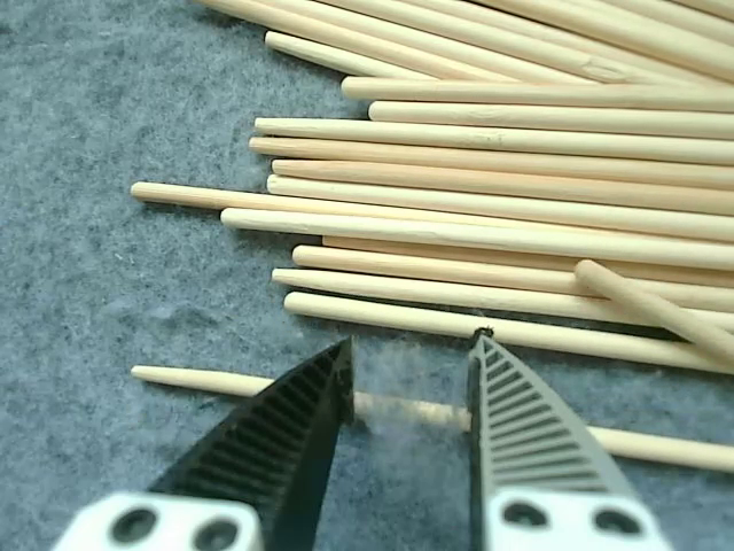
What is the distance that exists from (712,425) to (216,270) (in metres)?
0.13

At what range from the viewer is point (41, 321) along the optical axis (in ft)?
0.53

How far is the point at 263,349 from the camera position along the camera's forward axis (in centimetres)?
14.5

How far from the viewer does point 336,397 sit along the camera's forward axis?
0.12m

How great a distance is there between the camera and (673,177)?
4.75 inches

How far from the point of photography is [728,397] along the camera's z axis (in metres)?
0.12

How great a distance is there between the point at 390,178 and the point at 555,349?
6.0cm

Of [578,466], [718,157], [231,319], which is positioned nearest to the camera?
[578,466]

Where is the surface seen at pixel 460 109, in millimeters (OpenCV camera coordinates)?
(24, -42, 133)

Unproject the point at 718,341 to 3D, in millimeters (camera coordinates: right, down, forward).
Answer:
(78, 15, 116)

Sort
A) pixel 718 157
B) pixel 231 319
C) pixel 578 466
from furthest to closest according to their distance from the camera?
pixel 231 319, pixel 718 157, pixel 578 466

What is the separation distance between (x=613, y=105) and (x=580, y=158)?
15 millimetres

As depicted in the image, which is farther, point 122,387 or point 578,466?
point 122,387

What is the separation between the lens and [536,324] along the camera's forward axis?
128 mm

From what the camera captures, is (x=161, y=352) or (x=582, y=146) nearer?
(x=582, y=146)

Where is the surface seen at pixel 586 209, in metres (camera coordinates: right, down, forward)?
(0.053, -0.016, 0.125)

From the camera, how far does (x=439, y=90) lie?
0.441 ft

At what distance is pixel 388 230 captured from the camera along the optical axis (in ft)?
0.44

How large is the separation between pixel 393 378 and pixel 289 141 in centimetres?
7.1

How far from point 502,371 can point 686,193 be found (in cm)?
6.1

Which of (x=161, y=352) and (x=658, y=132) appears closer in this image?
(x=658, y=132)

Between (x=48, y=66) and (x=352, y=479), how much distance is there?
0.16 metres

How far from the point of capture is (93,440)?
15.3 centimetres
